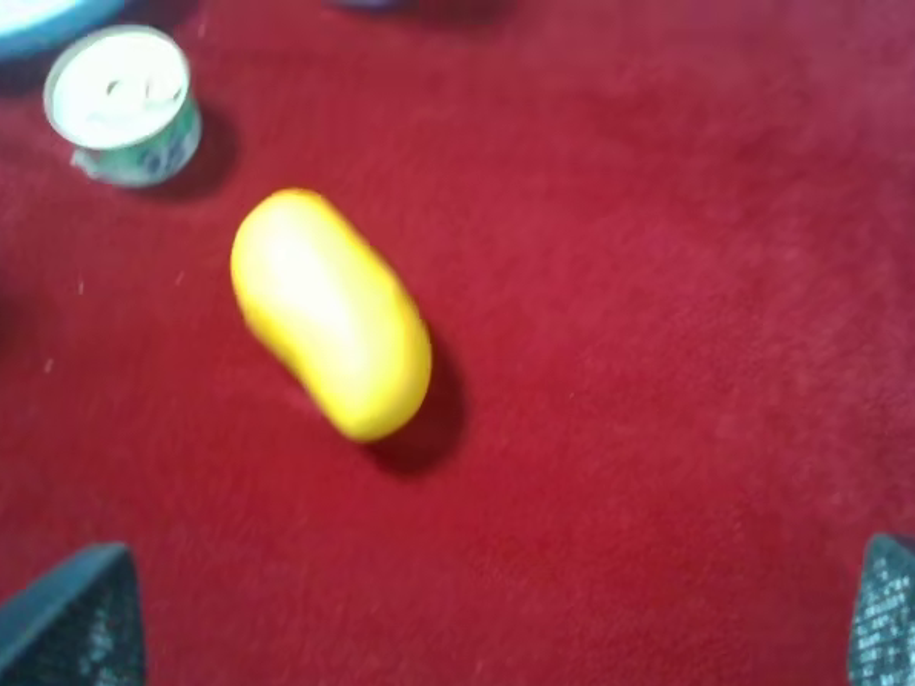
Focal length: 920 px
Q1. What lateral offset separates the can seen at (122, 103) from the gripper's fingertips?
A1. 0.163 metres to the left.

Q2. How far forward must the end effector still travel before its fingertips draw level with the can seen at (122, 103)?
A2. Approximately 0.350 metres.

Q3. If I want the jaws centered on the can seen at (122, 103) vertically in the wrist view, how far up or down do I go?
A3. 0.025 metres up.

